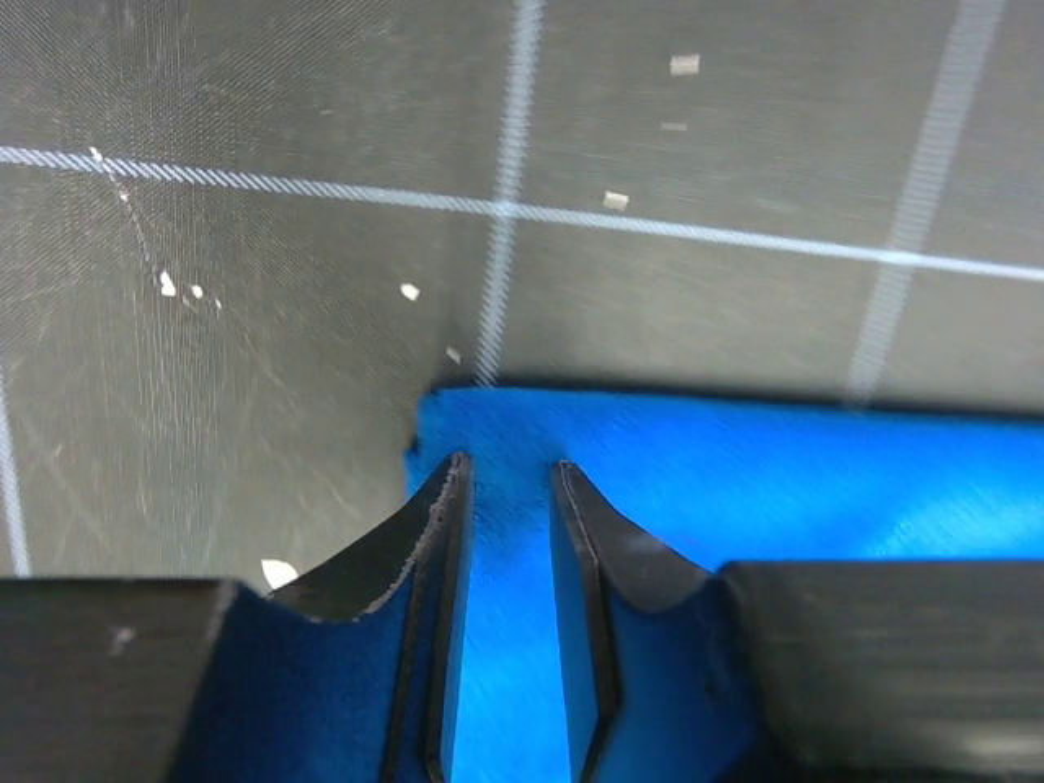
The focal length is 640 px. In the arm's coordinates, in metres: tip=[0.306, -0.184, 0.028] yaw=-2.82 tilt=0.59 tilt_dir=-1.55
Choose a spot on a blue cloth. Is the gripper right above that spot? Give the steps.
Blue cloth: pixel (726, 480)
Going straight down, the gripper lands at: (505, 465)
Gap right in the image ≈ 0.056 m
Gap up in the image ≈ -0.007 m
Image right, in the arm's axes = (cos(yaw), sin(yaw)) = (cos(-2.82), sin(-2.82)) = (-0.949, -0.316)
Image up, in the arm's axes = (-sin(yaw), cos(yaw)) = (0.316, -0.949)
Move = gap right × image right + gap up × image up = 0.056 × (-0.949, -0.316) + (-0.007) × (0.316, -0.949) = (-0.055, -0.011) m
Goal = tip + move = (0.306, -0.184) + (-0.055, -0.011) = (0.251, -0.195) m
Distance to move = √((-0.055)² + (-0.011)²) = 0.056 m
Lined up (within 0.02 m)? 0.056 ≥ 0.02, so no
